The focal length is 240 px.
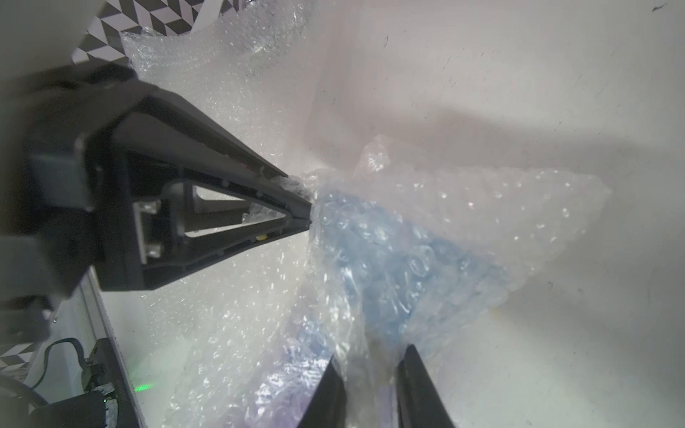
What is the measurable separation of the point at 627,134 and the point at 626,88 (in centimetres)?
2.6

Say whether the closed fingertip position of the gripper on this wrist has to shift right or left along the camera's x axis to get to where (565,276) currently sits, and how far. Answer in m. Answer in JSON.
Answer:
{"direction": "right", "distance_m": 0.109}

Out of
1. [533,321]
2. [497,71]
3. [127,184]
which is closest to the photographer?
[127,184]

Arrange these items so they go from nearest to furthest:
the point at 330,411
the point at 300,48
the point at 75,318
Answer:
the point at 330,411
the point at 300,48
the point at 75,318

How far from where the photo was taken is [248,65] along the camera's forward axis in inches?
11.29

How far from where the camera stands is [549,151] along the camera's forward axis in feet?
0.451

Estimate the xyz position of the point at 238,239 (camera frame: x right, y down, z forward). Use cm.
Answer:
(-5.9, 1.0, 12.6)

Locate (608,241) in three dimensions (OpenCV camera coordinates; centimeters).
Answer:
(13.1, 1.0, 12.1)

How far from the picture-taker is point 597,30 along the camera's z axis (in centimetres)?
14.2

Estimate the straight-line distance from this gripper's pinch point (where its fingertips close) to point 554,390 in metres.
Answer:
0.109

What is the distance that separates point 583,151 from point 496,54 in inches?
3.24

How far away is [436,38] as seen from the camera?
0.611 ft

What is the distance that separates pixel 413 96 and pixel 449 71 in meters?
0.029

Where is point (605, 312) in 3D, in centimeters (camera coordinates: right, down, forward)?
(12.7, 4.3, 11.9)

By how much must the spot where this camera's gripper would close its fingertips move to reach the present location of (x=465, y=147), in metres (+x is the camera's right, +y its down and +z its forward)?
(0.071, -0.095, 0.064)

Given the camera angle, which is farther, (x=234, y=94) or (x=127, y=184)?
(x=234, y=94)

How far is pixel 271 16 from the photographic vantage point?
283 mm

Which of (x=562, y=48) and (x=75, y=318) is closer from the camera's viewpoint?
(x=562, y=48)

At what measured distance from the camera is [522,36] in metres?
0.159

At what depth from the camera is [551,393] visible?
0.124m

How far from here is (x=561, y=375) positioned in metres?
0.123

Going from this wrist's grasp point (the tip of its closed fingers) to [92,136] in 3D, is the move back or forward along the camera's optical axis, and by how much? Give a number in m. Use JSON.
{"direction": "back", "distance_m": 0.022}

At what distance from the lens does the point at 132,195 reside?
0.085 metres

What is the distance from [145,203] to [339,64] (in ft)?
0.652

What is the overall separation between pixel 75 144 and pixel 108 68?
51 millimetres

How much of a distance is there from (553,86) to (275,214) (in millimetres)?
179

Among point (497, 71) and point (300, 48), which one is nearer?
point (497, 71)
